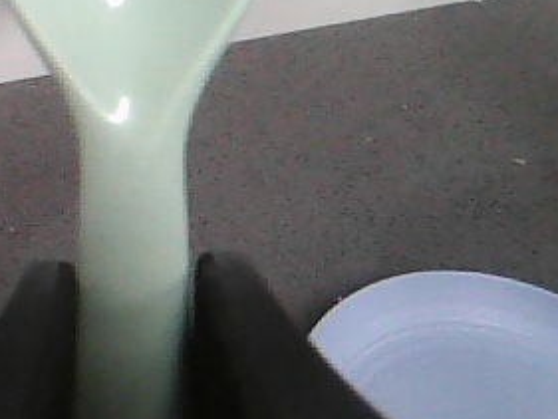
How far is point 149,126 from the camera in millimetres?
113

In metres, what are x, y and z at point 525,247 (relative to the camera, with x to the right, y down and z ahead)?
(0.156, 0.022, 0.674)

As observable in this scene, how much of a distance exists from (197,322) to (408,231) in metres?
0.569

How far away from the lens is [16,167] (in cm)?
67.1

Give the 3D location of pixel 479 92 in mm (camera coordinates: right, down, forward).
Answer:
(154, -92, 786)

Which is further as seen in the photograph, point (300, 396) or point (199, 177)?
point (199, 177)

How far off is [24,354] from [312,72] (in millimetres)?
702

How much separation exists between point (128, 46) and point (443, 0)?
783mm

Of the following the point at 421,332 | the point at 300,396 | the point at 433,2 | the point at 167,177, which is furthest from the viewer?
the point at 433,2

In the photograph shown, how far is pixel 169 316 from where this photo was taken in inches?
4.43

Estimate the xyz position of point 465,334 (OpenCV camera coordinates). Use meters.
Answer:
(0.105, 0.070, 0.605)

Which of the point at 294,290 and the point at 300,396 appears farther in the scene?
the point at 294,290

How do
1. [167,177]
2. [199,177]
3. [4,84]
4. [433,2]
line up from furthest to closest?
[433,2] → [4,84] → [199,177] → [167,177]

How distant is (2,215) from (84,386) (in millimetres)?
551

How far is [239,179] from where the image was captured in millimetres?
688

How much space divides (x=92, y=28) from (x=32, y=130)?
605mm

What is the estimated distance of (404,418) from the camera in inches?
22.17

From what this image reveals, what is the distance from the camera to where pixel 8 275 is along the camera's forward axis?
0.605 metres

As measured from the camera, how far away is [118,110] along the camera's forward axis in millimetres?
113

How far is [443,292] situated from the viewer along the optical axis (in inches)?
23.92

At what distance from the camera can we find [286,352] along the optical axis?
96 mm

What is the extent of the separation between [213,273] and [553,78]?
73.9cm

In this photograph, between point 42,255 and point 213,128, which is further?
point 213,128
